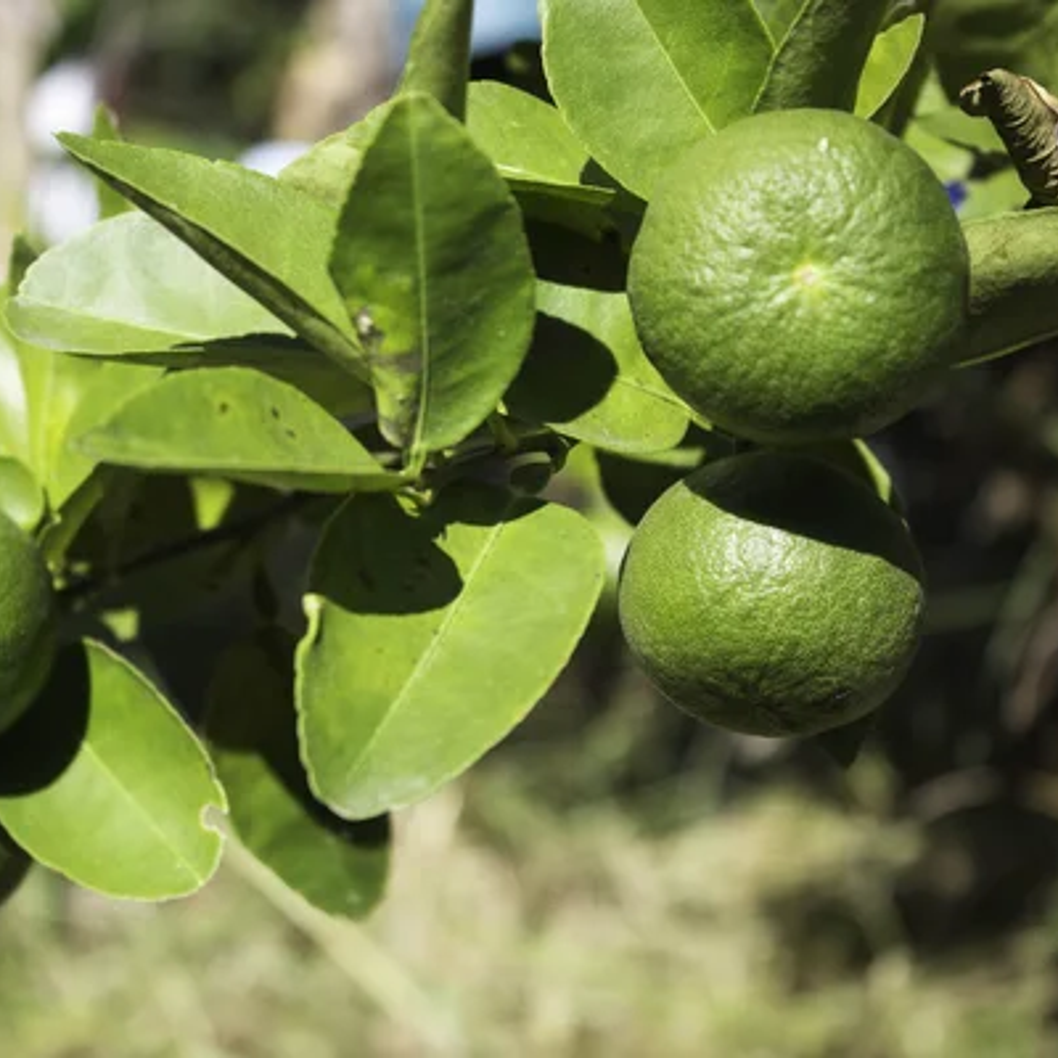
What distance is there between the green leaf seen at (435, 276) and the green citrus fruit seen at (800, 279)?
=> 5.5 centimeters
If I'm looking through this camera, how far away is the green citrus fruit seen at (800, 279)?
=> 36.4 centimeters
Is the green leaf seen at (435, 276) more distant from the camera than 20 centimeters?
=> yes
depth of pixel (805, 170)
=> 36.1 centimeters
More than 20 centimeters between the camera and pixel (995, 324)?
=> yes
How far is pixel (805, 170) located from pixel (995, 324)?
=> 4.2 centimeters
Distance of pixel (469, 511) from camera < 20 centimeters?
=> no
how far away is pixel (874, 670) from the camera in this shot
=> 38.8 centimeters
